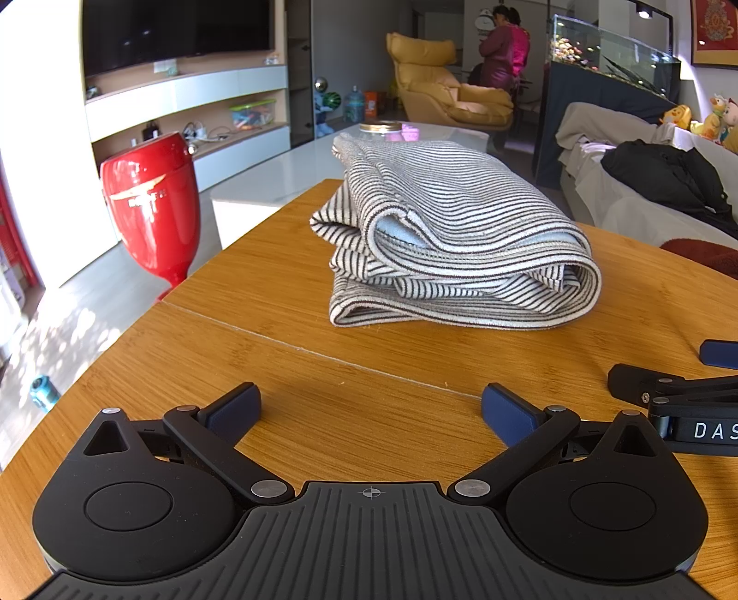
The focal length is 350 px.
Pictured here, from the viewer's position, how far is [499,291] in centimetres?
18.6

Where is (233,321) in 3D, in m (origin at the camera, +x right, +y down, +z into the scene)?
(-0.082, 0.010, 0.197)

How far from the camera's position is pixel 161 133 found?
64.39 inches

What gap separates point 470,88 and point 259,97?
1547mm

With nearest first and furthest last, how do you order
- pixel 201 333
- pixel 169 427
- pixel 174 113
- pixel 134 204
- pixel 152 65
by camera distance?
pixel 169 427 → pixel 201 333 → pixel 134 204 → pixel 152 65 → pixel 174 113

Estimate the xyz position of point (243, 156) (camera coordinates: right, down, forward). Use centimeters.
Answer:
(-84.3, -99.6, 205.1)

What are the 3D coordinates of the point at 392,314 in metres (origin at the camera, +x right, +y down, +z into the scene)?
(0.012, 0.005, 0.190)

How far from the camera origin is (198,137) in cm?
190.6

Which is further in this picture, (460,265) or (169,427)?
(460,265)

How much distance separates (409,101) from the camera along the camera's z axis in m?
1.988

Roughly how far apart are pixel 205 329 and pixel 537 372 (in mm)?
189

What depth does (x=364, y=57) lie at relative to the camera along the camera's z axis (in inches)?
129.58

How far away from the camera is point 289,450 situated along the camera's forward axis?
0.134 meters

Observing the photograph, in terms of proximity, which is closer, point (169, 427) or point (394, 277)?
point (169, 427)

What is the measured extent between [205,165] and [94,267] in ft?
2.979

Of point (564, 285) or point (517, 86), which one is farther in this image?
point (517, 86)

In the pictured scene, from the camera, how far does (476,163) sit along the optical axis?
0.730ft

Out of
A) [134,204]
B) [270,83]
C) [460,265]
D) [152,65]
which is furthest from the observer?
[270,83]

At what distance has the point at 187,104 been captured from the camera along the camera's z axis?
1.579 meters

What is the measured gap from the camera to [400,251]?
0.159 m

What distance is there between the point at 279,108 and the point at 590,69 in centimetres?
223.2

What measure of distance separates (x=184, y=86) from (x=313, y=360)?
2.111 m

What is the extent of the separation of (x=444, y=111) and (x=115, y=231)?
1.935 m
